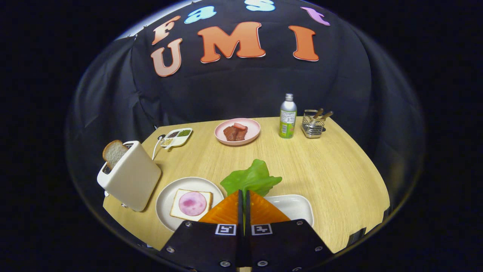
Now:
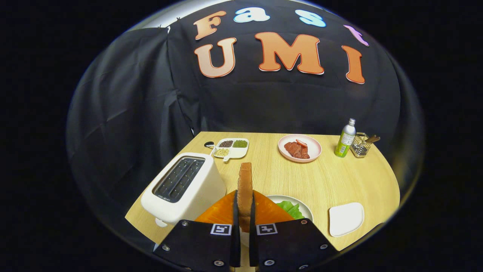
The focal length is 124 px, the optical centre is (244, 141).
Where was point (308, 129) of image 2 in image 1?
[260, 113]
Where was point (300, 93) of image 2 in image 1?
[243, 78]
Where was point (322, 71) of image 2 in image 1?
[263, 54]
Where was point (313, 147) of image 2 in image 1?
[254, 129]
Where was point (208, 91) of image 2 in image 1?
[164, 89]
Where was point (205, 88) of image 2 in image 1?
[162, 87]
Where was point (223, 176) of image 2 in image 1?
[161, 162]
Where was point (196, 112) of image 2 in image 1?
[157, 110]
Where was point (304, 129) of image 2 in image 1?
[256, 113]
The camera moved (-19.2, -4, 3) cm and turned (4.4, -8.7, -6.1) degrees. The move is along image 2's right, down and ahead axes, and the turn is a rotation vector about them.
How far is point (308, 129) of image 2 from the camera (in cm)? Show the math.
In image 1: (260, 113)
Lens distortion: too large to triangulate
Estimated depth ≈ 71.4 cm
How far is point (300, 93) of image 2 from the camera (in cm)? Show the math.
In image 1: (243, 78)
Lens distortion: too large to triangulate
Estimated depth ≈ 61.1 cm
